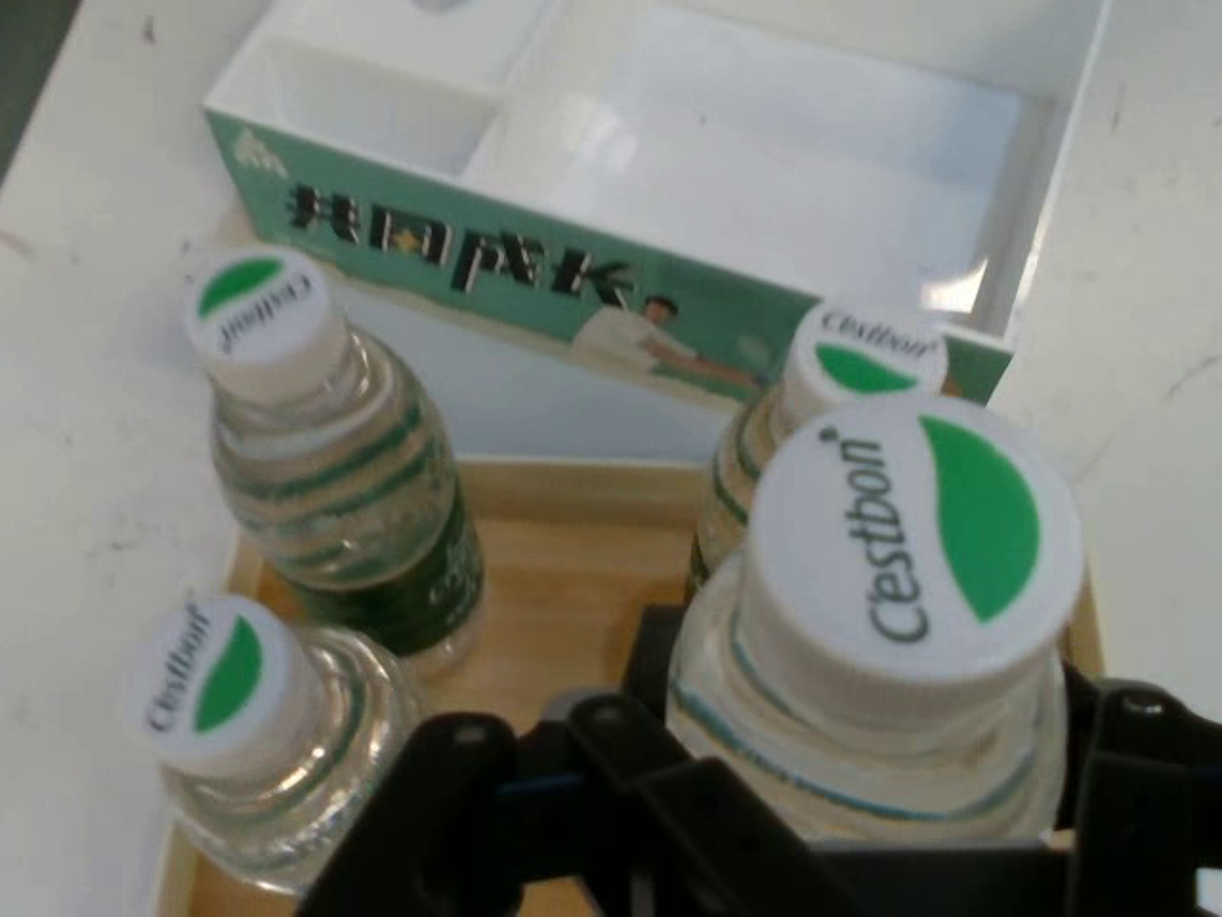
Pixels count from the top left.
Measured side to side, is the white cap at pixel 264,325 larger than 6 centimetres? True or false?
False.

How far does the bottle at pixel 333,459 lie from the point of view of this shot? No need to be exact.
About 28 centimetres.

